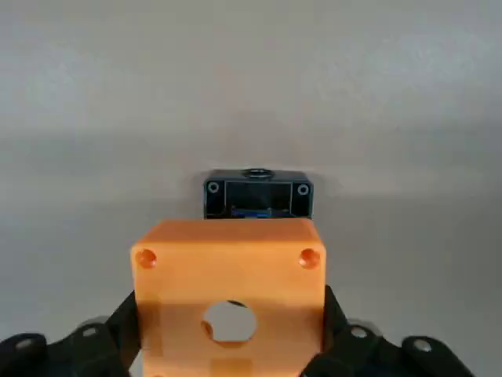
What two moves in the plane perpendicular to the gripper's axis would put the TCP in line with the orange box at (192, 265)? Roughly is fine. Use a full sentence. Before approaching the orange box, the arm must first move 0.01 m left and 0.03 m up.
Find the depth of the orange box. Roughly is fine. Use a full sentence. The camera sees the orange box at a depth of 0.12 m.
